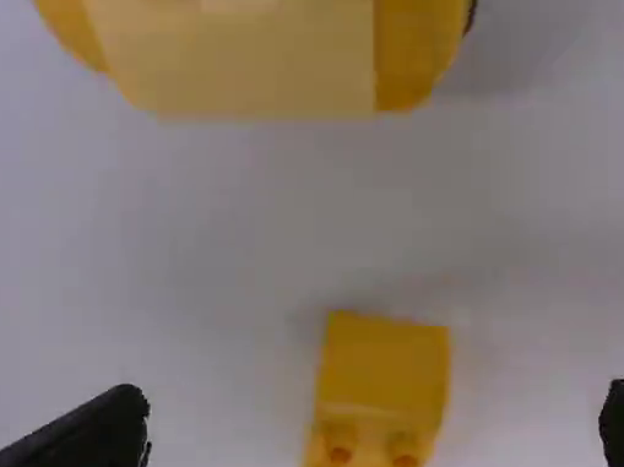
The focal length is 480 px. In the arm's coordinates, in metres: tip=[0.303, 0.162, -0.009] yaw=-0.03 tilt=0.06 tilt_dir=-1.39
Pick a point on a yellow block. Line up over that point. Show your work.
Yellow block: pixel (379, 392)
Where the gripper would land: (376, 339)
Error right in the image: about 0.000 m
Error up in the image: about -0.008 m
Image right, in the arm's axes = (cos(yaw), sin(yaw)) = (cos(-0.03), sin(-0.03)) = (1.000, -0.030)
Image up, in the arm's axes = (-sin(yaw), cos(yaw)) = (0.030, 1.000)
Move = error right * image right + error up * image up = 0.000 * (1.000, -0.030) + (-0.008) * (0.030, 1.000) = (0.000, -0.008) m
Target = tip + move = (0.303, 0.162) + (0.000, -0.008) = (0.303, 0.154) m
Distance to move = sqrt(0.000^2 + (-0.008)^2) = 0.008 m
Lined up already (within 0.02 m)? 0.008 < 0.02, so yes
